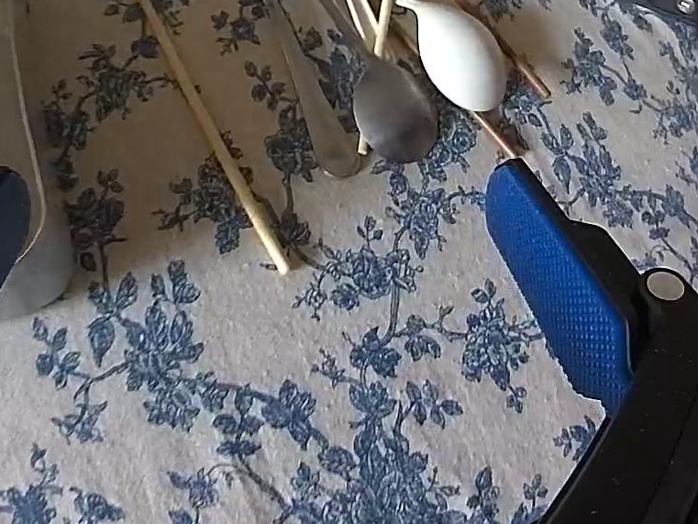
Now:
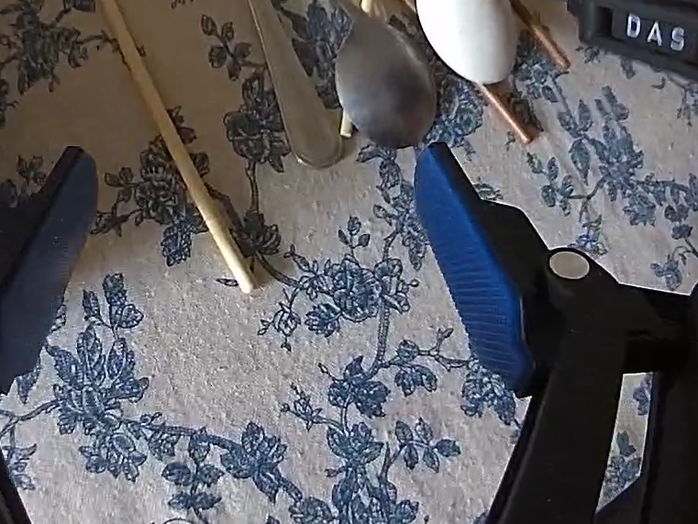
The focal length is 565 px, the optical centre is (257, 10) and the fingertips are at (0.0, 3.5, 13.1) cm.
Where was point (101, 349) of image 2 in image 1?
[165, 320]
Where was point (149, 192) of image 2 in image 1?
[206, 197]
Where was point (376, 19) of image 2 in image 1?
[386, 62]
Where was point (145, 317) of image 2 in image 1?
[202, 293]
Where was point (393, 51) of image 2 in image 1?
[401, 87]
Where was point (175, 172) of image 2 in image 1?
[226, 181]
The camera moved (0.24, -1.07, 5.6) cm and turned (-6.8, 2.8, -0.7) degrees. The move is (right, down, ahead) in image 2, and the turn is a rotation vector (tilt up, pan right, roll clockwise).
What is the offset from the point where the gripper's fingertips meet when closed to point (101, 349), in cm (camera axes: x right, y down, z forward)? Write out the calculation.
In image 1: (165, 320)
Lens distortion: too large to triangulate
Depth by eye ≈ 15.3 cm
Right of the camera ≈ -5.0 cm
Down from the camera ≈ 10.9 cm
From the fingertips = (right, down, depth) - fingertips = (-5.0, 10.9, 15.3) - (0.0, 3.5, 13.1) = (-5.0, 7.4, 2.2) cm
Between the fingers? no
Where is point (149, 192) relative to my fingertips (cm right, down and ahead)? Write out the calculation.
In image 1: (206, 197)
Lens distortion: small
Corrected for the turn = (206, 197) rotated by (6.8, -2.8, 0.7) degrees = (178, 125)
Shift in y = 125 - 192 = -67 px
Pixels from centre = 125 - 10 = 115 px
Depth = (focal length × move down - pixels from centre × move ahead) / shift = (565 × (-1.07) - 115 × 5.6) / (-67) = (-604.55 - 644) / (-67) = -1248.55 / (-67) = 18.6 cm
Right of the camera ≈ -3.8 cm
Down from the camera ≈ 6.3 cm
From the fingertips = (right, down, depth) - fingertips = (-3.8, 6.3, 18.6) - (0.0, 3.5, 13.1) = (-3.8, 2.8, 5.5) cm
Between the fingers? no
